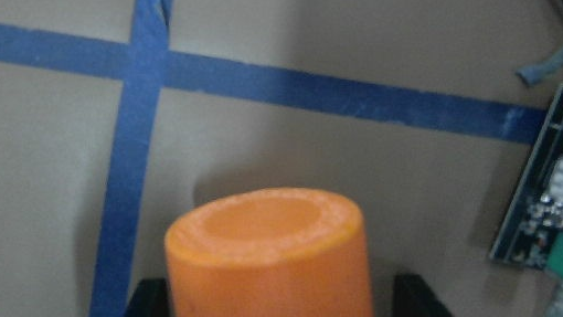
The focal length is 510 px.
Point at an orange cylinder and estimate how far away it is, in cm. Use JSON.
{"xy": [269, 265], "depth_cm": 10.2}
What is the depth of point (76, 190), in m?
0.14
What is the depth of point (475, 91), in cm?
13.9
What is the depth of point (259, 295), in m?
0.10
